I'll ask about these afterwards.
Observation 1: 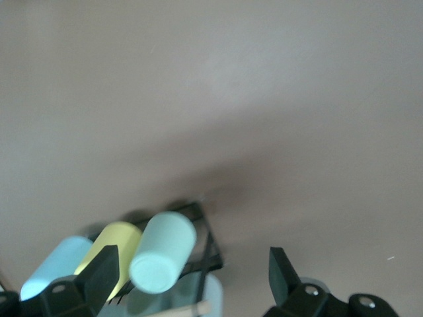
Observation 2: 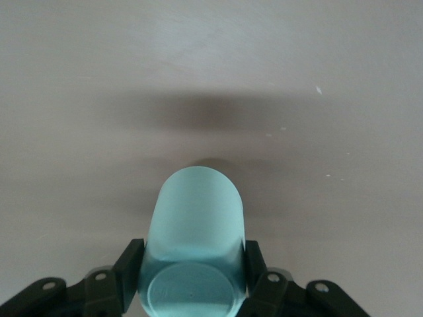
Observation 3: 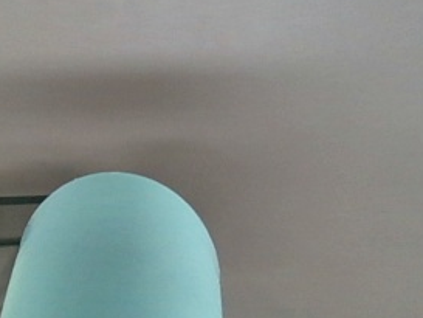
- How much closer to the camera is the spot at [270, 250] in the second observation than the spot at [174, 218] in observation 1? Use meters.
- 0.080 metres.
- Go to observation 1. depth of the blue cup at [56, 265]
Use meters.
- Approx. 0.333 metres.
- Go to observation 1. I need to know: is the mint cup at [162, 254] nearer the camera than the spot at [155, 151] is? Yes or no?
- Yes.
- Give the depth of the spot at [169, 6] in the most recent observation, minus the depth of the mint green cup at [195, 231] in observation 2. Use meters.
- 0.226 metres.
